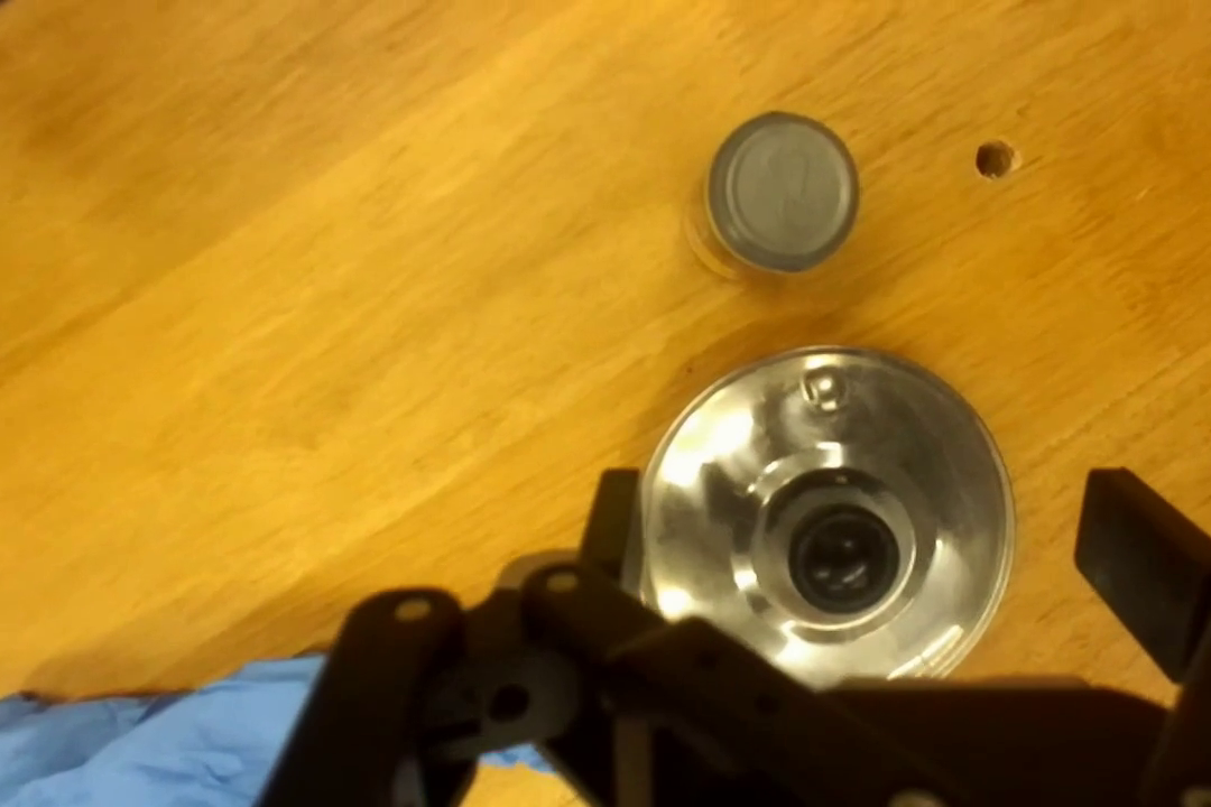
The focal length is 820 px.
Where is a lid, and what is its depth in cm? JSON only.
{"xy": [832, 522], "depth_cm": 18.4}
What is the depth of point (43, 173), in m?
0.192
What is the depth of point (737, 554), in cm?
19.7
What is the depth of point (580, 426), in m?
0.206
